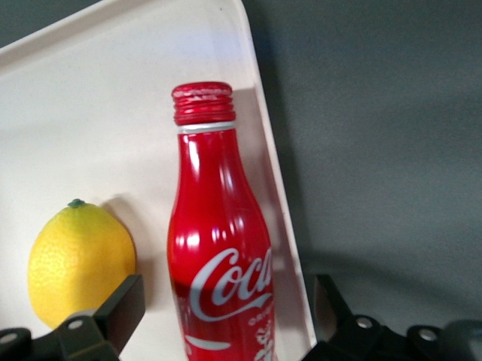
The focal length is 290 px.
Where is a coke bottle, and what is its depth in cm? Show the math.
Pixel: (222, 248)
Edge pixels: (169, 224), (264, 219)
Size in the image = sqrt((264 - 169)^2 + (224 - 219)^2) = 95 px
Physical size ≈ 4.5 cm
Depth = focal length * physical size / size in the image = 290 * 4.5 / 95 = 13.7 cm
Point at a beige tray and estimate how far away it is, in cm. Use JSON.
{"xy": [113, 90], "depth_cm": 18.2}
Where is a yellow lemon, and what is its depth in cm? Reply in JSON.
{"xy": [79, 263], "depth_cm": 15.6}
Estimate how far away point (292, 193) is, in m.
0.162
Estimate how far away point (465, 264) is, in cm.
14.1
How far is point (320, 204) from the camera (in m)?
0.157
